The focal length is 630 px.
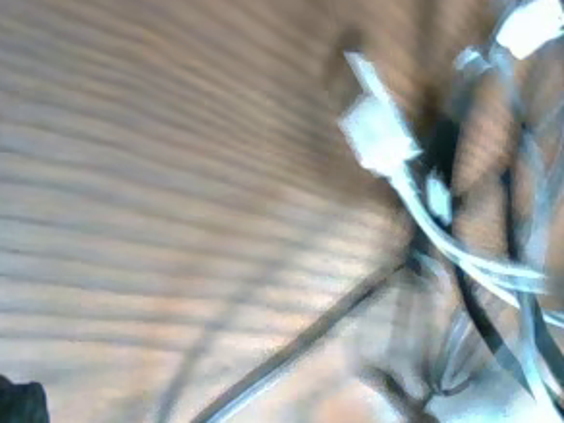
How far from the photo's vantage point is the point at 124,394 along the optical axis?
0.182 meters

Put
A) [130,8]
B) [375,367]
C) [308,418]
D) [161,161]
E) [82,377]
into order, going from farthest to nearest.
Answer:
[375,367] > [308,418] > [82,377] > [161,161] > [130,8]

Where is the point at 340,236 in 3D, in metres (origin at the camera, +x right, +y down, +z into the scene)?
(0.020, 0.008, 0.208)

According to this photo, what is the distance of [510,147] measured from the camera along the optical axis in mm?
258

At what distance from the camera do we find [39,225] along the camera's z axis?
0.130 meters

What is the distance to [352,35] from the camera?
155 millimetres

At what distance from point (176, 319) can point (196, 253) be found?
23 mm

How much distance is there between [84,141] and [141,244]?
0.035 metres

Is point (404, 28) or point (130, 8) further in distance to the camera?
point (404, 28)

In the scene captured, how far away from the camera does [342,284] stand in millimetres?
230

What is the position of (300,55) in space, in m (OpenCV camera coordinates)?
(0.005, -0.037, 0.148)

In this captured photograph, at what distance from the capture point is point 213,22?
127 millimetres

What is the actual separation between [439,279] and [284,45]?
0.584 feet

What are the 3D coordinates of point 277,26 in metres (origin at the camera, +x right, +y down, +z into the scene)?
(-0.001, -0.041, 0.138)

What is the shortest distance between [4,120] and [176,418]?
12.8cm

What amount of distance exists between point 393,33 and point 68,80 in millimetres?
88

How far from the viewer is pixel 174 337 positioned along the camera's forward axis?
182mm

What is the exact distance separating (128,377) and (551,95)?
0.196 meters

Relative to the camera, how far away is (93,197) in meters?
0.134

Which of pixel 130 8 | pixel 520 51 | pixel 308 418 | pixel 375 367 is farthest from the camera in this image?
pixel 375 367

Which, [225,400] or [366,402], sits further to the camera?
[366,402]

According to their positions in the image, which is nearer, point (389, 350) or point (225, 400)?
point (225, 400)

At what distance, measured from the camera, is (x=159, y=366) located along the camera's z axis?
18.5cm
